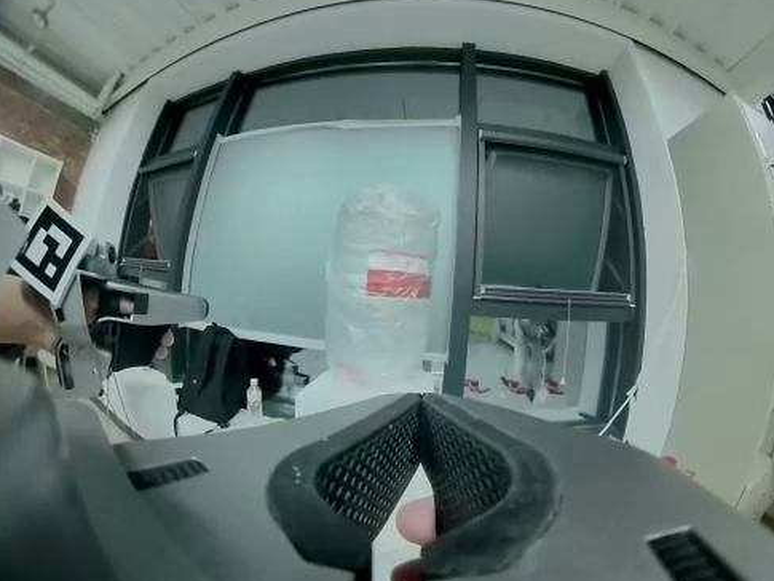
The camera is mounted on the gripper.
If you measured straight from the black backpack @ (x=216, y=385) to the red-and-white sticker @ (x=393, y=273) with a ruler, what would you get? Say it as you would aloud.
one thousand one hundred forty-nine millimetres
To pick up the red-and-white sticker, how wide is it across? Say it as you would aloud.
ninety-six millimetres
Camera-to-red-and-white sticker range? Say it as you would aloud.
five hundred eleven millimetres
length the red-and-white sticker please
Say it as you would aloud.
one hundred forty-five millimetres
